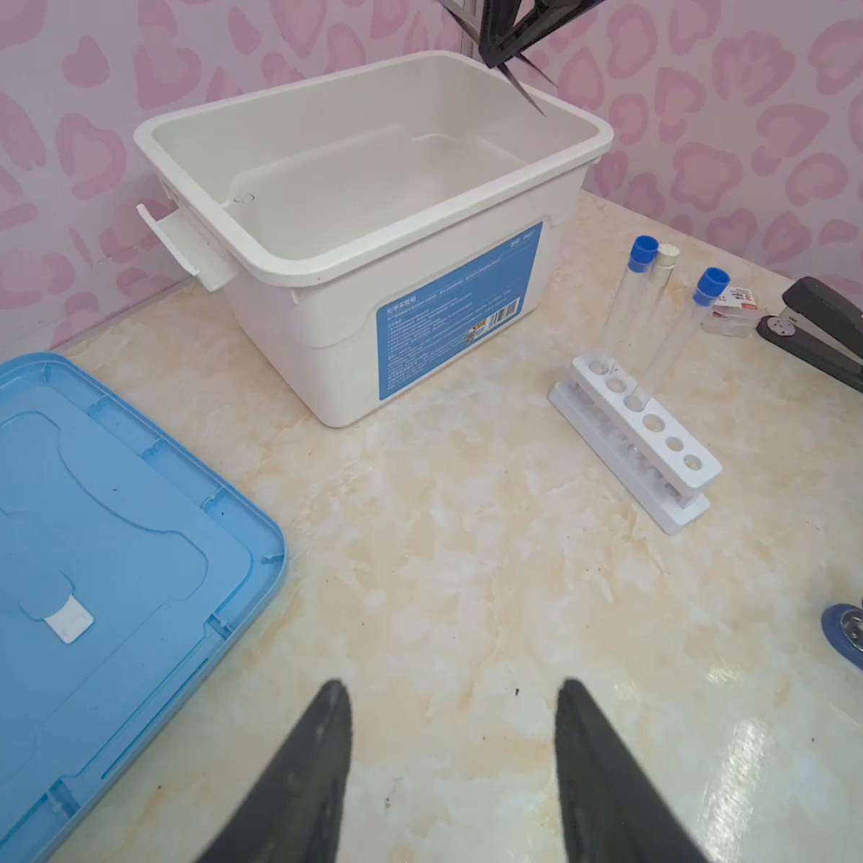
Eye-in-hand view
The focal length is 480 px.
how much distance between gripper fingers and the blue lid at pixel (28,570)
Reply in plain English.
About 14.8 in.
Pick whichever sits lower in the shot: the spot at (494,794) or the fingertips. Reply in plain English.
In the shot, the spot at (494,794) appears lower than the fingertips.
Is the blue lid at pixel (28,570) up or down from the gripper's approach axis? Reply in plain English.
Go down.
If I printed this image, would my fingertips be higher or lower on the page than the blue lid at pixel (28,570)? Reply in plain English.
In the image, the fingertips appear lower than the blue lid at pixel (28,570).
